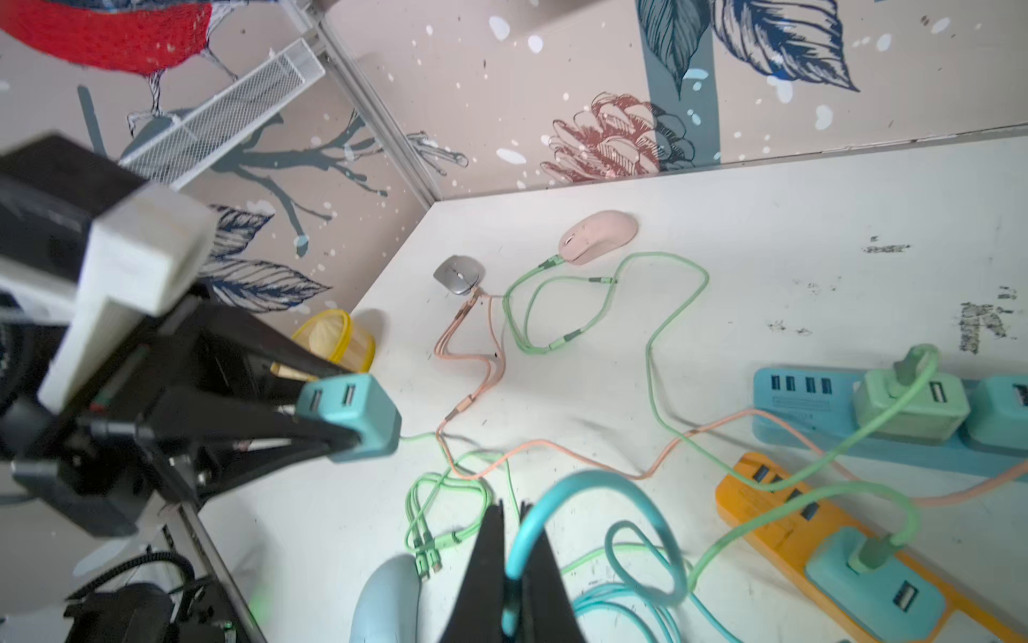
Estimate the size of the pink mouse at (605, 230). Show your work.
True size ≈ 10.8 cm
Edges: (559, 253), (632, 217)
Apparent size = √((632 − 559)² + (253 − 217)²) = 81 px
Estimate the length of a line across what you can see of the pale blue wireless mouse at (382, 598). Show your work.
True size ≈ 5.4 cm
Edges: (359, 597), (417, 601)
Apparent size = √((417 − 359)² + (601 − 597)²) = 58 px
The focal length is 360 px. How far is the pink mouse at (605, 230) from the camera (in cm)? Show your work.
Depth = focal length × true size / apparent size = 360 × 10.8 / 81 = 48.0 cm
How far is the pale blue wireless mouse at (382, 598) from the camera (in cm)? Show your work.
Depth = focal length × true size / apparent size = 360 × 5.4 / 58 = 33.5 cm
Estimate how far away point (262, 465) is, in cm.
18.4
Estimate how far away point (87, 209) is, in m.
0.104
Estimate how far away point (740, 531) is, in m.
0.246
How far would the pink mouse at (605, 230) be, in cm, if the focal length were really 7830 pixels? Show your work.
Depth = focal length × true size / apparent size = 7830 × 10.8 / 81 = 1044.0 cm
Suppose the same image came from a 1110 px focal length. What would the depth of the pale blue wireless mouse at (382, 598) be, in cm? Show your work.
Depth = focal length × true size / apparent size = 1110 × 5.4 / 58 = 103.3 cm
